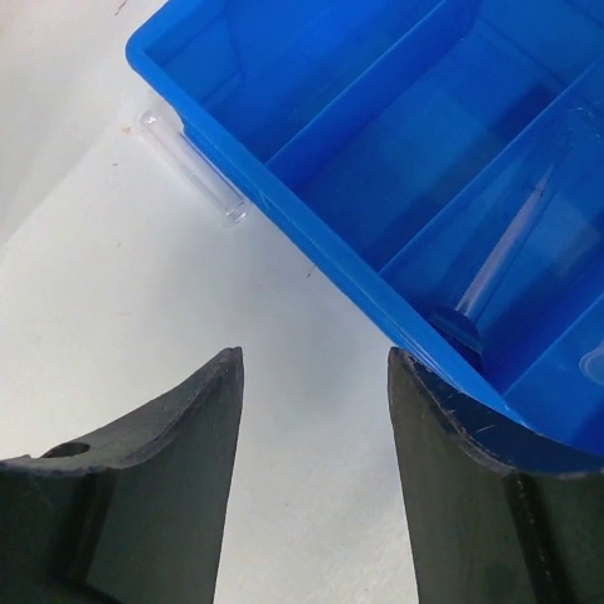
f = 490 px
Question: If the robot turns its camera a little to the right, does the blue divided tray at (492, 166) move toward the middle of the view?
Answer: yes

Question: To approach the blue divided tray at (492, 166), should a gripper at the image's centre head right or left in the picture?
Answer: right

